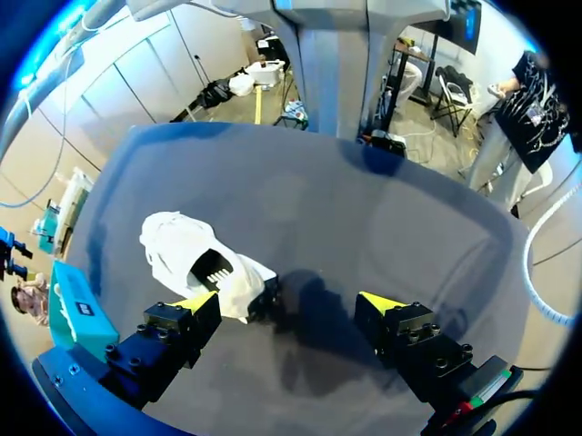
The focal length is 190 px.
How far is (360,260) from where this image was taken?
28.4 centimetres

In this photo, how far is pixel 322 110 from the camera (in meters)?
0.632

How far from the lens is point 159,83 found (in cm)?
127.0

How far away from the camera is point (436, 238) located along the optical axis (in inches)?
10.80

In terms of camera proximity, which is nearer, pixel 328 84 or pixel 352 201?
pixel 352 201

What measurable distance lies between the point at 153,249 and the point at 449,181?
585 millimetres

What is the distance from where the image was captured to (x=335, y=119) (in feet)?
2.120

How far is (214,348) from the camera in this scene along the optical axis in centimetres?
25.6

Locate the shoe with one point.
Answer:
(182,249)

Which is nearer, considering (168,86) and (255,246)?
(255,246)

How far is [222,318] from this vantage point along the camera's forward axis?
11.09 inches

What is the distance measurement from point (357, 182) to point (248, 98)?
207.2cm

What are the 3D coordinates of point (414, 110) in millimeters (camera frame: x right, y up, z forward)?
(1328, 1193, 1463)

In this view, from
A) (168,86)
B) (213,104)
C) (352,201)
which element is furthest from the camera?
(213,104)

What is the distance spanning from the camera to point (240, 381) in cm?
22.9

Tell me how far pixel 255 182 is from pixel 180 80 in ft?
7.284

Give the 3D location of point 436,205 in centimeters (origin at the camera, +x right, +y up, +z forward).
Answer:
(28.8, 3.3, 29.7)

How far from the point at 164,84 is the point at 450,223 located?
2.457 m
